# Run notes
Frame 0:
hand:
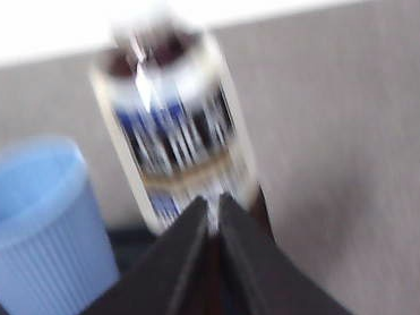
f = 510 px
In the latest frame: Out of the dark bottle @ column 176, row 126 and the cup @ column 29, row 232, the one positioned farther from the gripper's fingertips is the cup.
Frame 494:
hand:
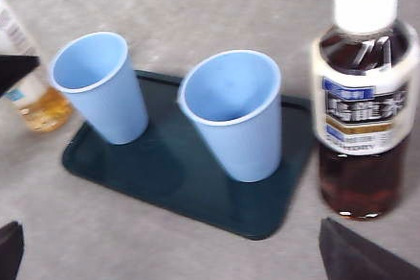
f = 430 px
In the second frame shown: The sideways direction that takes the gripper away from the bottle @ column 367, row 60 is left.
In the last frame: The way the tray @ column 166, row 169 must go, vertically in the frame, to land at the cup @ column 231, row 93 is up.
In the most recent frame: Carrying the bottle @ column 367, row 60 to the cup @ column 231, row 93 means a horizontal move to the left in the frame.
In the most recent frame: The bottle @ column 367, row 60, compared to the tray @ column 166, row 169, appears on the right side in the image.
